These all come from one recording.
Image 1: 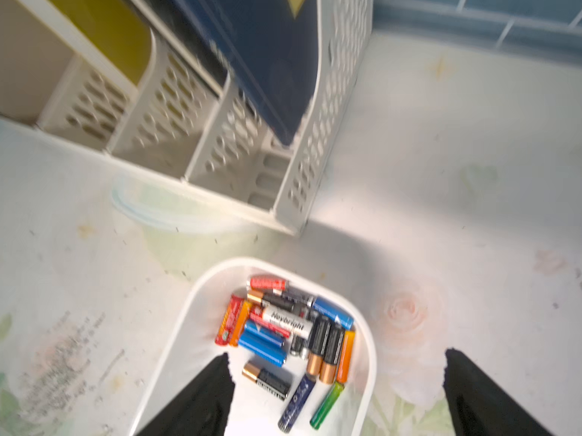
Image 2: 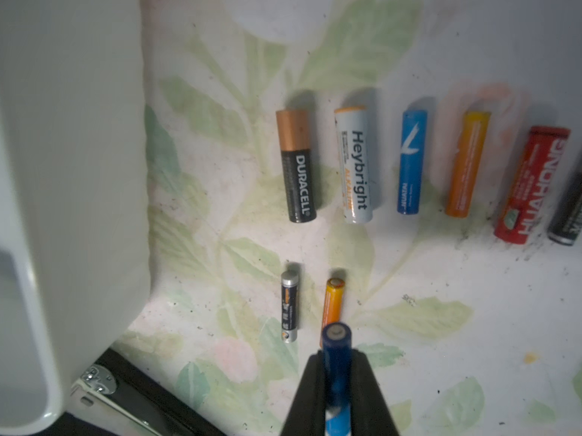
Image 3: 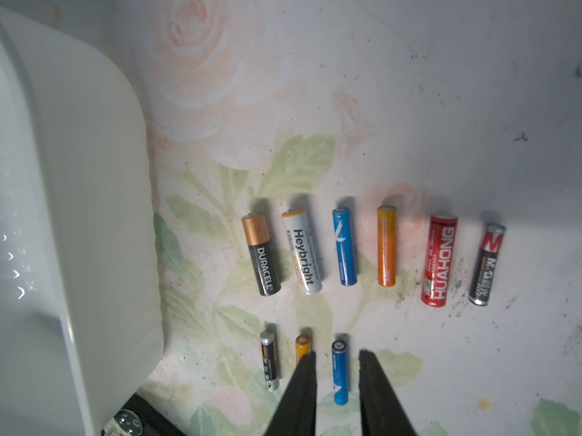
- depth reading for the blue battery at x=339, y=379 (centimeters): 17.3
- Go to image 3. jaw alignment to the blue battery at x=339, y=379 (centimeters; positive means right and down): [+0.6, +8.2]
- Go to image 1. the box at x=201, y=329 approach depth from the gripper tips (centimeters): 10.9
